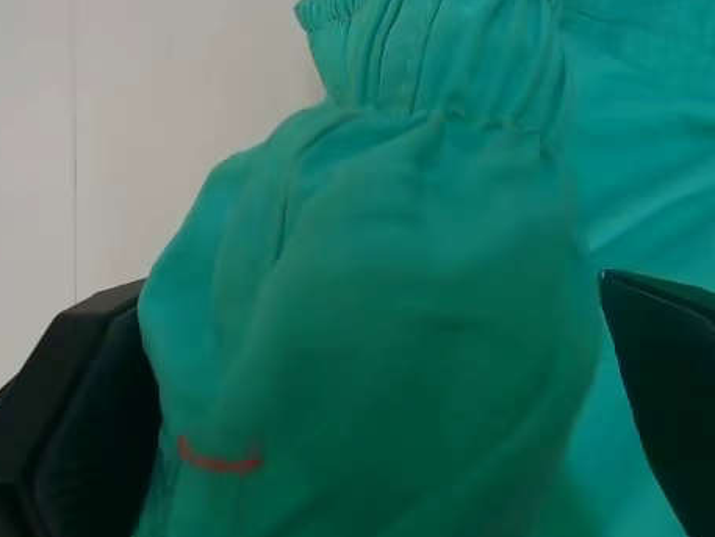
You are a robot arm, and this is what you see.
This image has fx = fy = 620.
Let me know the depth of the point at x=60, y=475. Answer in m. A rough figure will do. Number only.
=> 0.06
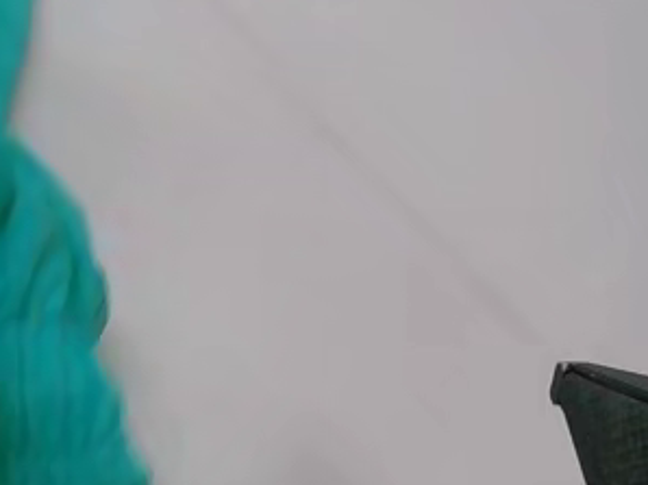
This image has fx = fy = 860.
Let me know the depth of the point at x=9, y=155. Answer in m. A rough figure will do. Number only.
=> 0.12
